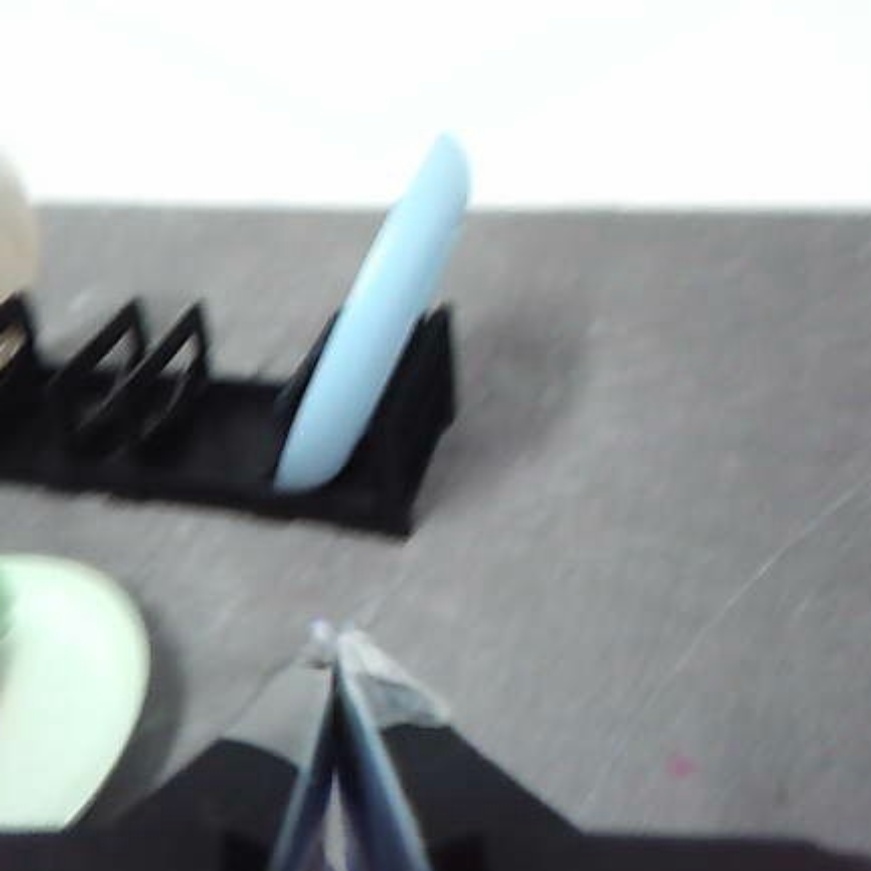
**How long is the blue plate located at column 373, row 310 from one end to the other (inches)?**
7.3 in.

